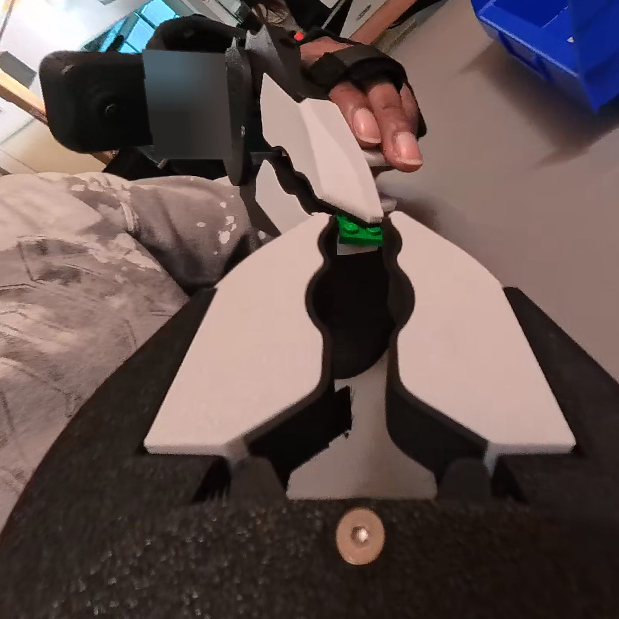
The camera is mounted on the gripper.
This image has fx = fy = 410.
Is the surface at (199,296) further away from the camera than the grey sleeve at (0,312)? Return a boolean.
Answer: False
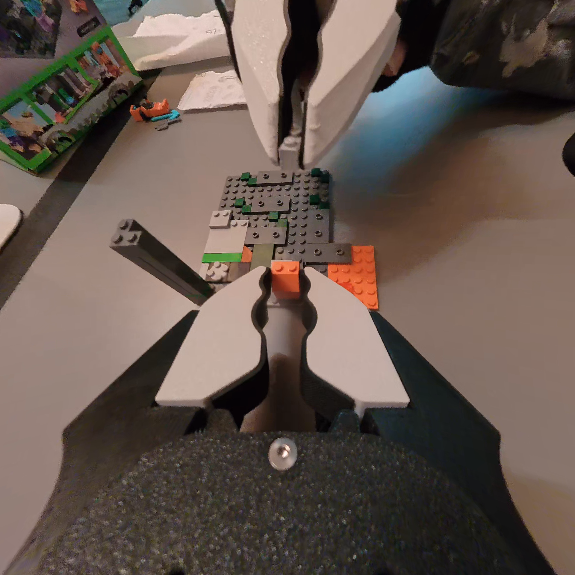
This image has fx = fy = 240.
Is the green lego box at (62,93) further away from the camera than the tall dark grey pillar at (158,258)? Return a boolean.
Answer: True
